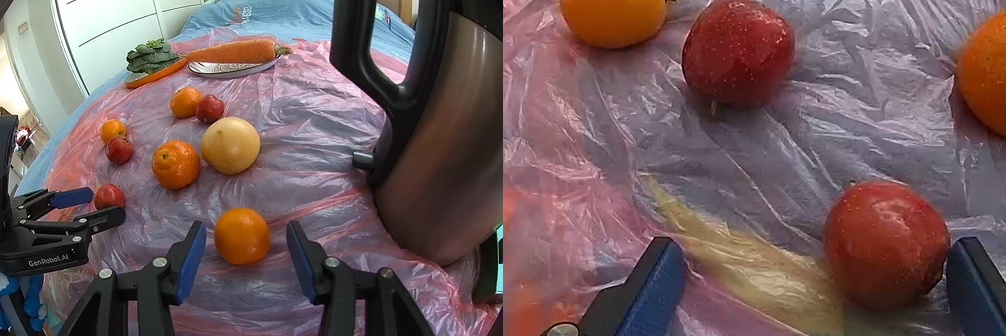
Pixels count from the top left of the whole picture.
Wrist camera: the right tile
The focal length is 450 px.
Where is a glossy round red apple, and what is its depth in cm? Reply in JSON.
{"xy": [886, 244], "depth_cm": 10.2}
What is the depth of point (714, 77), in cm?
12.9
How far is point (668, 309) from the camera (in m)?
0.100
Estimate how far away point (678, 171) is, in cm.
12.7
